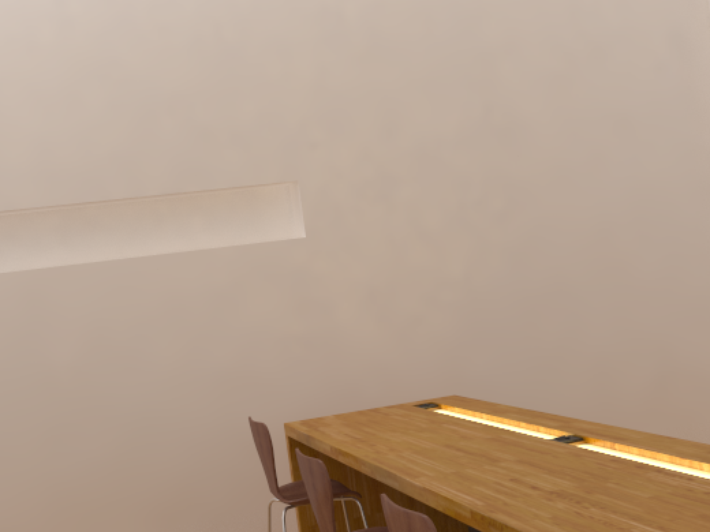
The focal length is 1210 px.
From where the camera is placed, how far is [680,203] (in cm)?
605

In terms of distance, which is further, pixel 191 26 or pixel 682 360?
pixel 682 360

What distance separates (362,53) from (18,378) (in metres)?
2.11

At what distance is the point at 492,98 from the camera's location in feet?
19.1

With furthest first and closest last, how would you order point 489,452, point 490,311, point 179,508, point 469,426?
1. point 490,311
2. point 179,508
3. point 469,426
4. point 489,452

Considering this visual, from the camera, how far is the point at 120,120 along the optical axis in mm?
5401

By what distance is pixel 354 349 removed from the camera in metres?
5.61

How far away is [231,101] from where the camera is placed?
217 inches

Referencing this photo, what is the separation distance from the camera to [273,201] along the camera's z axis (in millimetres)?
5773

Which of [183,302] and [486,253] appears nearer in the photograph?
[183,302]

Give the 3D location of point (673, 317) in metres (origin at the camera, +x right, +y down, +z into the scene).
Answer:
(1.61, 0.26, 6.02)

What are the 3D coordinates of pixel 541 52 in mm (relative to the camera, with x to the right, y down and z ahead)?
(908, -1038, 5900)

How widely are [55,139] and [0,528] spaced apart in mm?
1673

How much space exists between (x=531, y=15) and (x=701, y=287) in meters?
1.61

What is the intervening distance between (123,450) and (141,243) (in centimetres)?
95

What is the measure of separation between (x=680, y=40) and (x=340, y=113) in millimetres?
1820

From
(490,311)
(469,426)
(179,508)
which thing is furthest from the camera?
(490,311)

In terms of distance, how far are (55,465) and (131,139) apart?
145 centimetres

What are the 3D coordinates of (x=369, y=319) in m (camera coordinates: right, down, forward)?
(0.07, 0.25, 5.63)

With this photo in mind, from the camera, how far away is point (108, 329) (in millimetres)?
5352

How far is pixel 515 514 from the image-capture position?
2637 mm

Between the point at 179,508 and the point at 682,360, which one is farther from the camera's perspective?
the point at 682,360

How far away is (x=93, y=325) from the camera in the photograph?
534 cm
